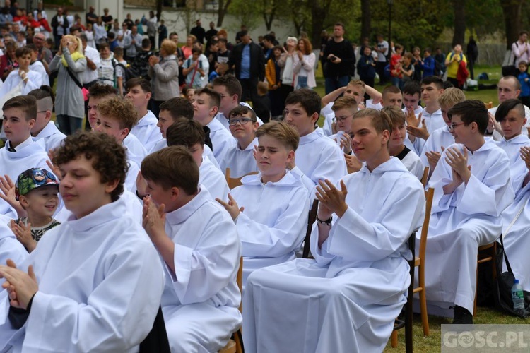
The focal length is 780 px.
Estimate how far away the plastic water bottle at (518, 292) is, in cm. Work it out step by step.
Opposite edges: (516, 278), (519, 309)
Real span: about 26.4 cm
Span in pixels = sqrt((519 - 516)^2 + (309 - 278)^2) = 31 px
Distance from the camera = focal length * real span / span in pixels = 780 * 26.4 / 31 = 664.3 cm
